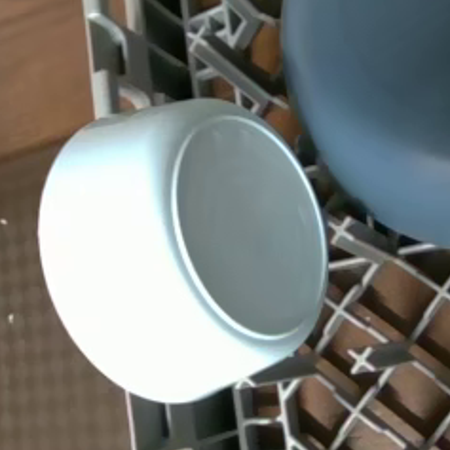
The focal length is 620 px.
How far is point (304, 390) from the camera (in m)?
0.348
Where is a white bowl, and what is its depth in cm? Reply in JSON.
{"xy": [179, 225], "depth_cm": 18.7}
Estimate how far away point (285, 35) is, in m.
0.261
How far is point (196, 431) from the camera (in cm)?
32.2
